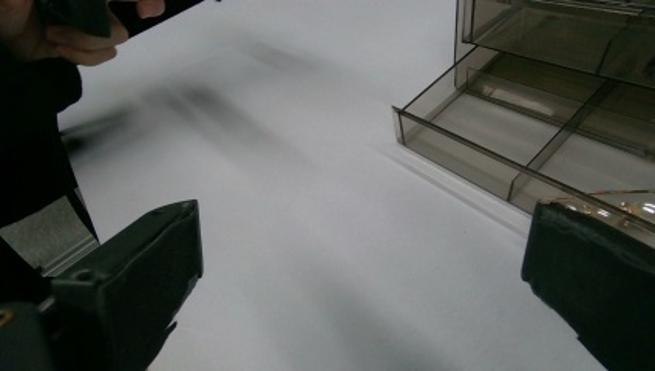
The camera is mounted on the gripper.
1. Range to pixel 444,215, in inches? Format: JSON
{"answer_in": 7.1}
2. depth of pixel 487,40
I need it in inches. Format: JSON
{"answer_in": 7.8}
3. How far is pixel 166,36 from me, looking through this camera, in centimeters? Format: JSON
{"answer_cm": 44.8}
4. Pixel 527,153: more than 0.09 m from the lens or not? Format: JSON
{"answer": true}
